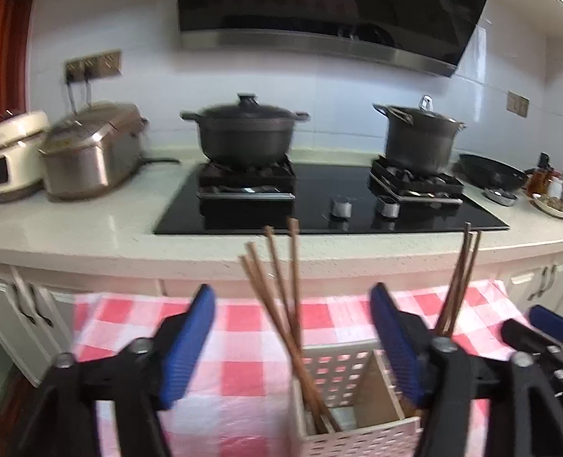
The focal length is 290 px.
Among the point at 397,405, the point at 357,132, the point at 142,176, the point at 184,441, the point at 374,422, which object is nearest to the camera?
the point at 397,405

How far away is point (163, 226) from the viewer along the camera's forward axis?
48.3 cm

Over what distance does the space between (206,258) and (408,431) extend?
34.9 centimetres

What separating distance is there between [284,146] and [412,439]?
591 millimetres

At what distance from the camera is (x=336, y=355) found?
225 mm

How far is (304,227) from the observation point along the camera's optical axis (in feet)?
1.69

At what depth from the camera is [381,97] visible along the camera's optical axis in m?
0.89

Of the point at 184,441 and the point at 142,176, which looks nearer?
the point at 184,441

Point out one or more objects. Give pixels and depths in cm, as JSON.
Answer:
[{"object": "white perforated utensil basket", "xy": [353, 441], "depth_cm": 16.4}, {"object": "black hob", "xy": [331, 200], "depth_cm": 54.4}, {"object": "red-checked tablecloth", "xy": [243, 376], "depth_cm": 34.2}]

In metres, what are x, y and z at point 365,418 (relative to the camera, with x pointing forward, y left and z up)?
(0.235, -0.082, -0.195)

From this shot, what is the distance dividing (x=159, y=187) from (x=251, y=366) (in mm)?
509

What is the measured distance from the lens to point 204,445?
0.805 feet

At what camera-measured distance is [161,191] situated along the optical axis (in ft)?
2.14

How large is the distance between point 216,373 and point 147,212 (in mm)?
363

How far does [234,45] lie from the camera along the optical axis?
0.71 m

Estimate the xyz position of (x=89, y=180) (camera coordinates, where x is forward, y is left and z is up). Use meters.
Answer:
(0.565, 0.460, 0.110)

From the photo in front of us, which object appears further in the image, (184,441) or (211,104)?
(211,104)

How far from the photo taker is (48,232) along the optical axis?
44.7 centimetres
